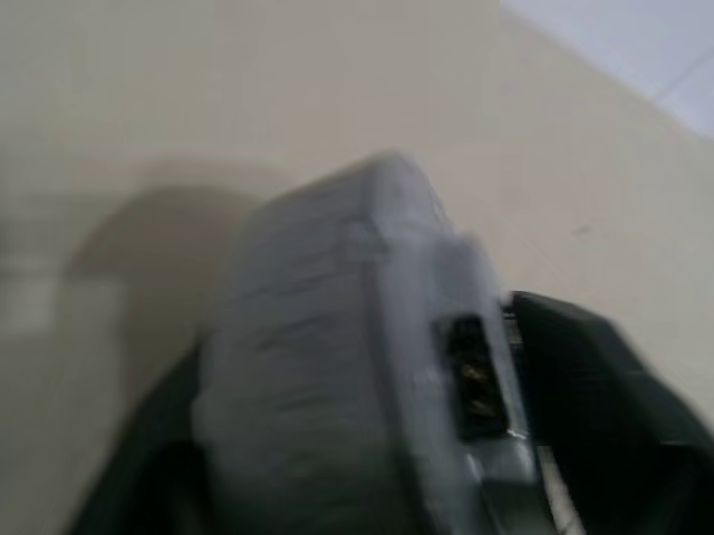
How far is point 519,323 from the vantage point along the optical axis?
84 mm

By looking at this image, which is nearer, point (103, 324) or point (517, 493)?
point (517, 493)

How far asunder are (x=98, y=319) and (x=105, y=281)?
1.1 centimetres

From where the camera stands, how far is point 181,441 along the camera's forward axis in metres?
0.062

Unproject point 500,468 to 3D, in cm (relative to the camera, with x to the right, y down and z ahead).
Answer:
(2.2, 3.0, 6.6)

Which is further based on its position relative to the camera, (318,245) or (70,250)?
(70,250)

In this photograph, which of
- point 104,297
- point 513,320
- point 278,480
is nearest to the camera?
point 278,480

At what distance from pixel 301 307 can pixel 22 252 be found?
7.9 centimetres

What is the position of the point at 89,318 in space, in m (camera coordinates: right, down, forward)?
(-0.062, 0.010, 0.102)

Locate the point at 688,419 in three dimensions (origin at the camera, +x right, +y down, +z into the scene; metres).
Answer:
(0.047, 0.021, 0.062)

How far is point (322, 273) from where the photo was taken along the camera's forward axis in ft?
0.224

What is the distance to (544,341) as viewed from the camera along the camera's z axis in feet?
0.253

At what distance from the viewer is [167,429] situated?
64 mm

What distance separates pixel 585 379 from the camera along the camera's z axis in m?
0.068

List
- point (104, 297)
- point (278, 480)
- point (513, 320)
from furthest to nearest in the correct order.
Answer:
point (104, 297)
point (513, 320)
point (278, 480)

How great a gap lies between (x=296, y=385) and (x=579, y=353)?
0.045 m

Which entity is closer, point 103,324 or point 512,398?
point 512,398

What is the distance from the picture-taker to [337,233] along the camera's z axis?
0.233 feet

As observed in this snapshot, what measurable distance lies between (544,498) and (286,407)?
0.044m

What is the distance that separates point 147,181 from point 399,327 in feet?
0.334

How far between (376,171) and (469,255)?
2.4 centimetres

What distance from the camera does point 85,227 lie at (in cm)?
11.3

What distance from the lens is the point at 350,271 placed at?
2.62 inches
